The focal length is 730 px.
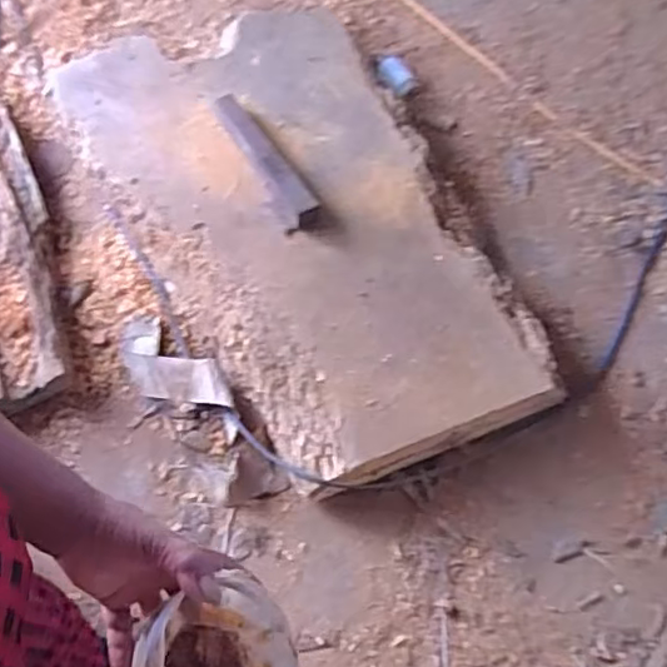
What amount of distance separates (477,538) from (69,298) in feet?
3.00

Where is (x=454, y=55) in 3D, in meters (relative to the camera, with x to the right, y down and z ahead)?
(0.280, -0.661, 1.833)

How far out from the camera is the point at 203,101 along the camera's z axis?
1556 mm

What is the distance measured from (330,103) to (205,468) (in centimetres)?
81.6

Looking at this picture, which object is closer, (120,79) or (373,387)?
(373,387)

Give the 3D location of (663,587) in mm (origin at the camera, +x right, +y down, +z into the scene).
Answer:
(522, 409, 1229)

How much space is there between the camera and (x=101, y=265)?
149.1 cm

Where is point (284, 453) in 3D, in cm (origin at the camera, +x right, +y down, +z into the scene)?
(-8.6, 20.6, 123.7)

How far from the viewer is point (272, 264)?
1.38 m

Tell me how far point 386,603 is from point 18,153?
1226mm

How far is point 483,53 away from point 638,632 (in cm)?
131.7

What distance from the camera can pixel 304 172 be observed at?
4.755ft

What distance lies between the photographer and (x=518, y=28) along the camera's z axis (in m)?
1.88

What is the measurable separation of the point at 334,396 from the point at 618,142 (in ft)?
3.09

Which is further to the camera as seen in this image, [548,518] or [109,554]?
[548,518]

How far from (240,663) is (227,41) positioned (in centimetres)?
150.7

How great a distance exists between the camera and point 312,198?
1.42 metres

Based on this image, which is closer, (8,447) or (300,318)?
(8,447)

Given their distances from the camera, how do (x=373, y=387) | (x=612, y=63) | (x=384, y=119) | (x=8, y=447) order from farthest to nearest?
(x=612, y=63)
(x=384, y=119)
(x=373, y=387)
(x=8, y=447)

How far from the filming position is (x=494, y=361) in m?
1.28

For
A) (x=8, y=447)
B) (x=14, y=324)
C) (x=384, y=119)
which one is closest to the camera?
(x=8, y=447)

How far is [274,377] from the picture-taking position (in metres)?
1.27

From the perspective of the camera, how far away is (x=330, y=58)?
168.7 centimetres
